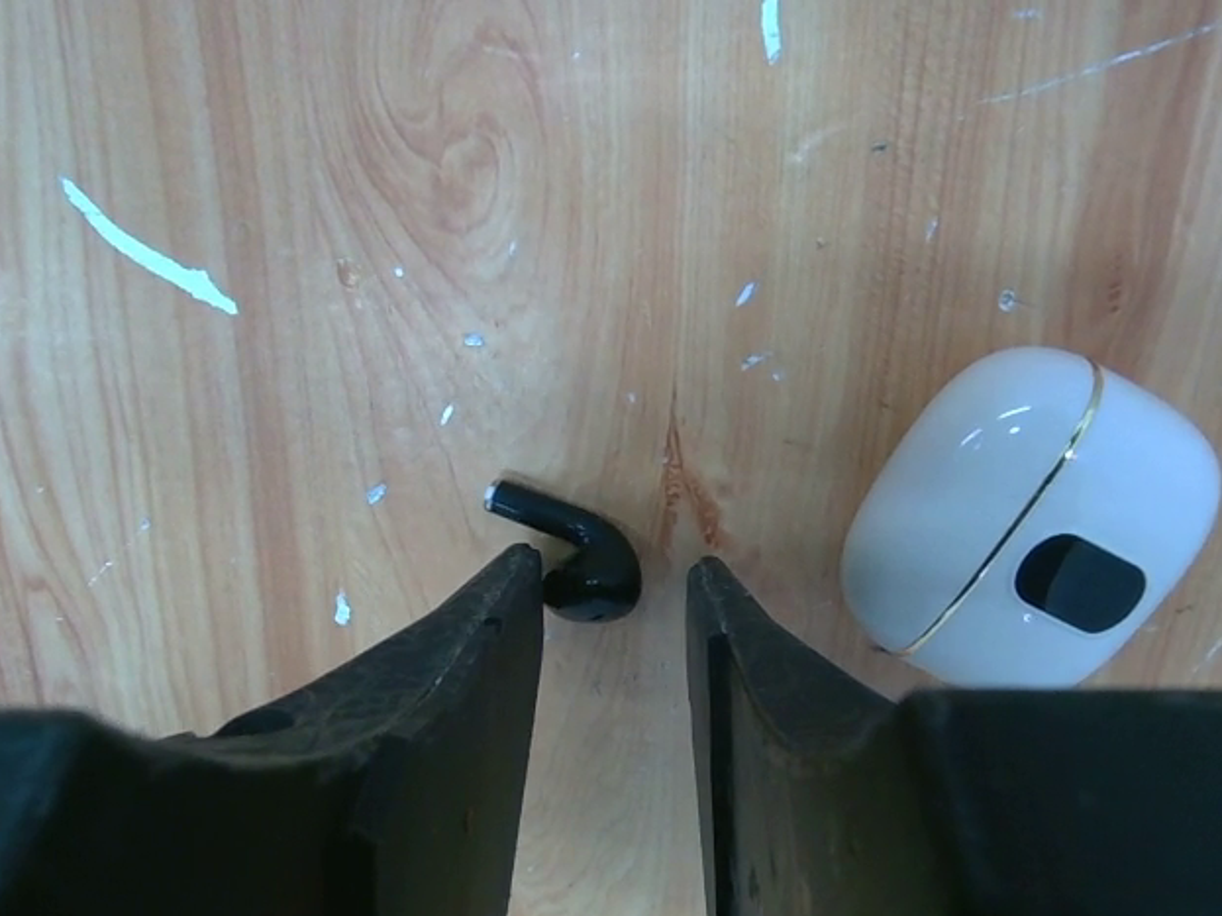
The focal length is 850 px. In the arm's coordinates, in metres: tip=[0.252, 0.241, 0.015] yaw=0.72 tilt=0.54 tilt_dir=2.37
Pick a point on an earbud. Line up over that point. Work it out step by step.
Earbud: pixel (593, 587)
Going straight down, the gripper lands at: (611, 567)
Gap right in the picture ~ -0.003 m
Gap up in the picture ~ -0.003 m
Picture right, in the arm's axes = (cos(yaw), sin(yaw)) = (cos(0.72), sin(0.72)) = (0.752, 0.659)
Picture up, in the arm's axes = (-sin(yaw), cos(yaw)) = (-0.659, 0.752)
Move = gap right * picture right + gap up * picture up = -0.003 * (0.752, 0.659) + (-0.003) * (-0.659, 0.752) = (0.000, -0.004) m
New position = tip + move = (0.252, 0.241) + (0.000, -0.004) = (0.252, 0.237) m
Distance to move = sqrt(0.000**2 + (-0.004)**2) = 0.004 m
Lined up already (within 0.02 m)? 0.004 < 0.02, so yes
